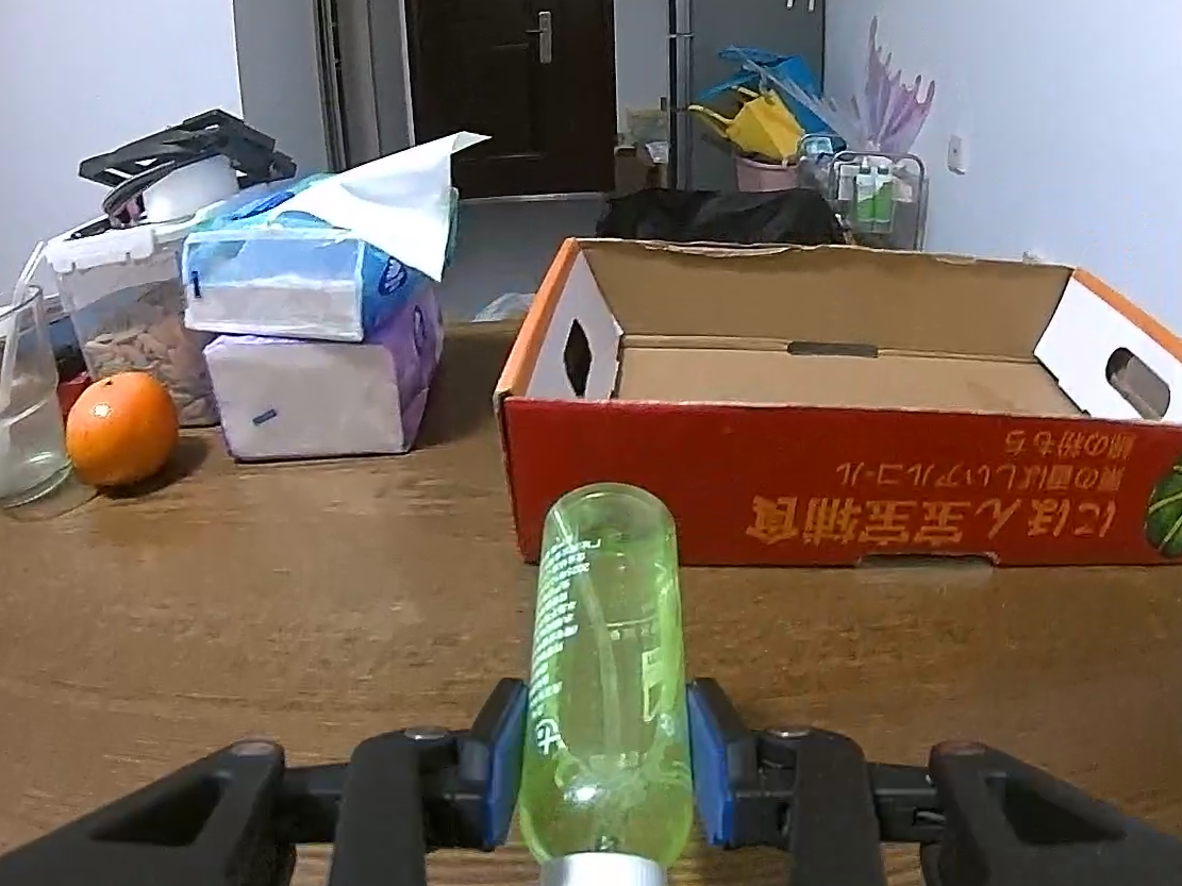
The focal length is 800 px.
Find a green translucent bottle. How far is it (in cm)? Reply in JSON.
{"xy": [604, 788], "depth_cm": 12.3}
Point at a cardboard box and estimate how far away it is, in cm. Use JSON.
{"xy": [741, 414], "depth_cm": 25.7}
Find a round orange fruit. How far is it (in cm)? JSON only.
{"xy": [120, 429], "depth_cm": 34.0}
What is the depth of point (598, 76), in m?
3.993
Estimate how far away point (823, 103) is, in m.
1.964
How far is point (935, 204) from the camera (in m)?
1.714
